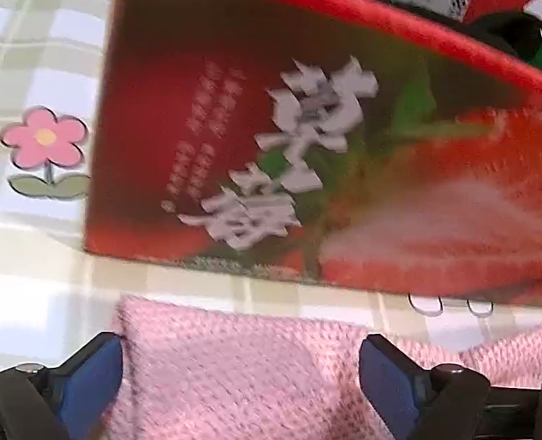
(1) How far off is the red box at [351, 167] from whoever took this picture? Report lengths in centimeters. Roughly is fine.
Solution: 17 cm.
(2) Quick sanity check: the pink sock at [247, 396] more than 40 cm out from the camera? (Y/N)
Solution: N.
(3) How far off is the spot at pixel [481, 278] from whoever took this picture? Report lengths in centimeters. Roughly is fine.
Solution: 23 cm.
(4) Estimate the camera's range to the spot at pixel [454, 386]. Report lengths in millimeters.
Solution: 94 mm.
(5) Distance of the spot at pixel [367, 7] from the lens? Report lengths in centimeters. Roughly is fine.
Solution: 12 cm.
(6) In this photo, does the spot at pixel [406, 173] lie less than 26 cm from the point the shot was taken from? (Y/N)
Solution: Y.
